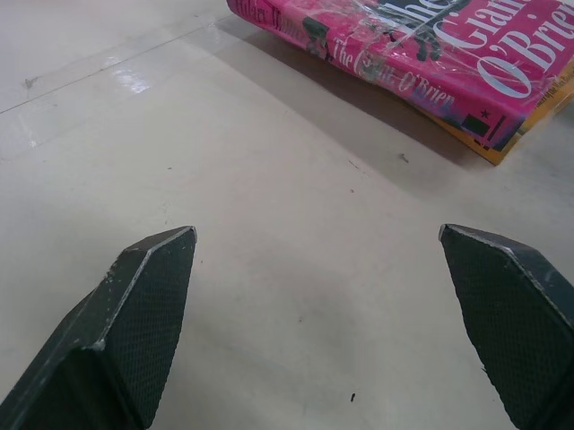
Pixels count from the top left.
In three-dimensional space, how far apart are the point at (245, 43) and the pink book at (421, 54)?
They're about 14.1 centimetres apart.

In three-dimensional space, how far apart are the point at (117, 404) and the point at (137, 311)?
They're about 1.6 centimetres apart.

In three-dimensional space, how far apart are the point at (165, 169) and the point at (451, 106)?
They're about 17.1 centimetres apart.

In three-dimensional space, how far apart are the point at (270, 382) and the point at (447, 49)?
They're about 22.8 centimetres apart.

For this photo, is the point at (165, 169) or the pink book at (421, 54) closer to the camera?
The point at (165, 169) is in front.

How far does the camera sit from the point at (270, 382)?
Approximately 13.6 centimetres.

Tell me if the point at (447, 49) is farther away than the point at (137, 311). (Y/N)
Y

